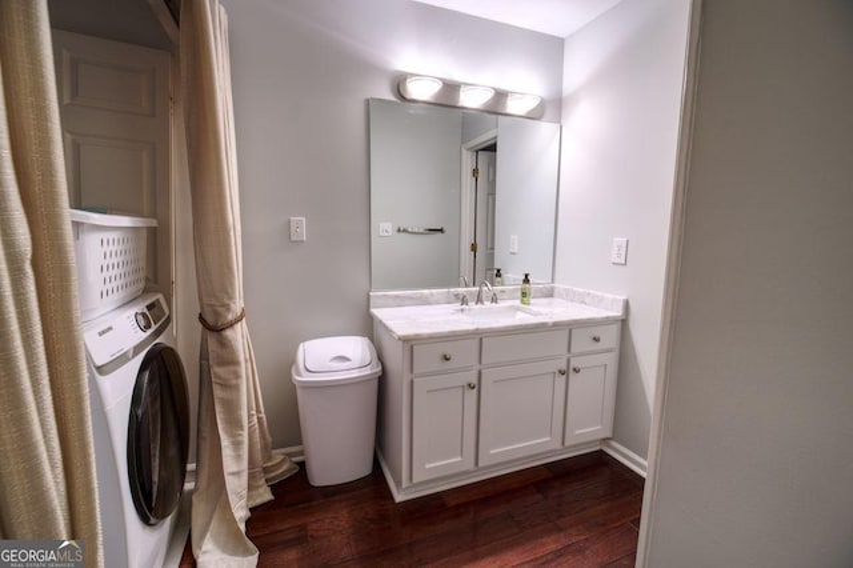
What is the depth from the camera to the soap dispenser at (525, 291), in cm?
228.9
